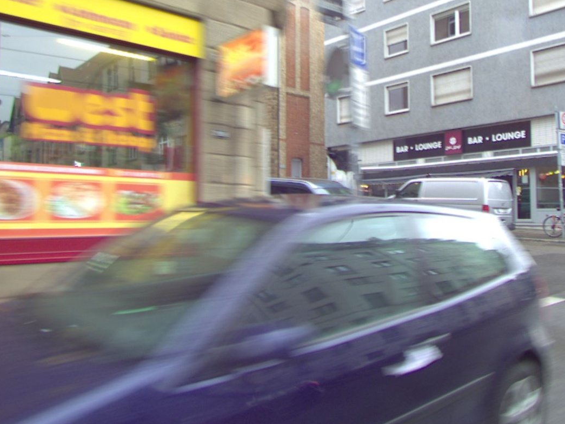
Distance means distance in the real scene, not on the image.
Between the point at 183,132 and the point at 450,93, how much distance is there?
62.1 ft

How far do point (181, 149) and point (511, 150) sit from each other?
17.8 meters

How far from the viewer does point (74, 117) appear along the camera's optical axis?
20.4 feet

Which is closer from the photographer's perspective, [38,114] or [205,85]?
[38,114]

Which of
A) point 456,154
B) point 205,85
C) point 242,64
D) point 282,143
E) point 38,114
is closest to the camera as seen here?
point 38,114

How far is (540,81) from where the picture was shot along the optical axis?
20473 mm

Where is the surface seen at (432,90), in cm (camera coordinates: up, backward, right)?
(531, -2420, 683)

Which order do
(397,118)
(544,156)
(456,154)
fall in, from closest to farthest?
(544,156) → (456,154) → (397,118)

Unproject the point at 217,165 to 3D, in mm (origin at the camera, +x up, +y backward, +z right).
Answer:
(600, -7188, -873)

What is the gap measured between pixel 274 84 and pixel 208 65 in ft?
4.12

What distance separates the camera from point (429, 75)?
2432 cm

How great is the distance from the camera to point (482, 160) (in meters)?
22.1

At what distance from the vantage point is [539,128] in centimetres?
2071

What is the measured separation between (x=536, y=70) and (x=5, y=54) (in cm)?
1874

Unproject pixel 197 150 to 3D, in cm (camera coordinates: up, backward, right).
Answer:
(80, -723, -115)

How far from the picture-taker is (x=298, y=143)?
34675 mm

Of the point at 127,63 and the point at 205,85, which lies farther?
the point at 127,63

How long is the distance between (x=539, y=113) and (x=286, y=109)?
16702mm

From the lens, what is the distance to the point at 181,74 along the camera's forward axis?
24.4 feet

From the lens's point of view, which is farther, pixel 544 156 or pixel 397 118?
pixel 397 118

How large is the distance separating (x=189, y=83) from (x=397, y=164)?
1935cm

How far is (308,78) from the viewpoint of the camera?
35.2 meters

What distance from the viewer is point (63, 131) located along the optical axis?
616cm
